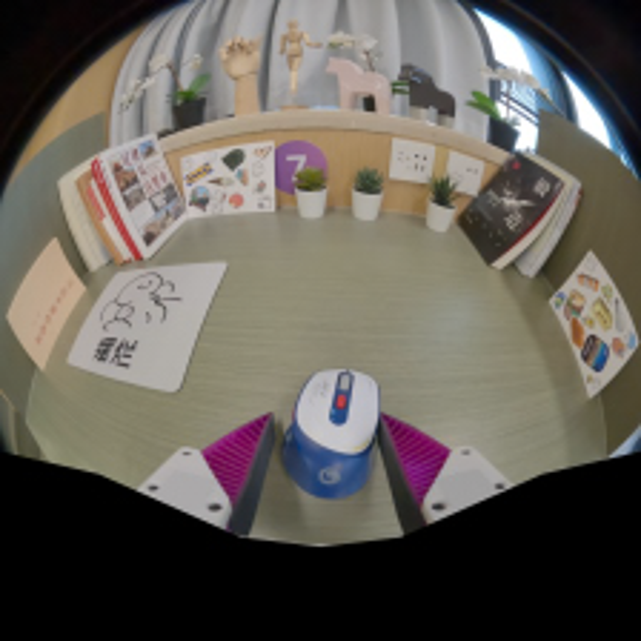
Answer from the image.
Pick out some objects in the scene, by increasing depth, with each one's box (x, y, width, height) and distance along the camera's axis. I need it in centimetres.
sticker sheet: [69, 263, 157, 129]; 27.0 cm
red and white book: [92, 134, 97, 126]; 33.4 cm
small potted succulent: [426, 175, 32, 57]; 39.9 cm
small potted succulent: [352, 166, 31, 54]; 40.2 cm
small potted succulent: [295, 166, 31, 51]; 40.6 cm
sticker sheet: [180, 140, 95, 77]; 42.4 cm

